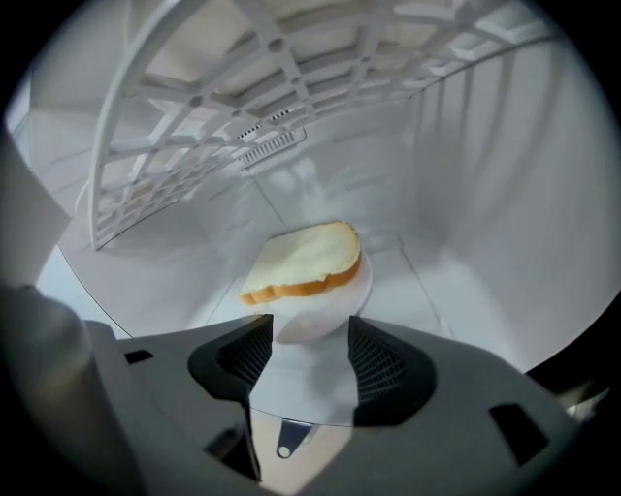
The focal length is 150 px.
I'm trying to figure out how much farther back the surface at (395, 227) is than the white plate near (325, 309). Any idea? (in centimeters)
4.7
distance from camera to the surface at (274, 293)? (in centimeters)
14.2
What distance is the surface at (408, 127) from the camera at? (in centimeters)
11.9
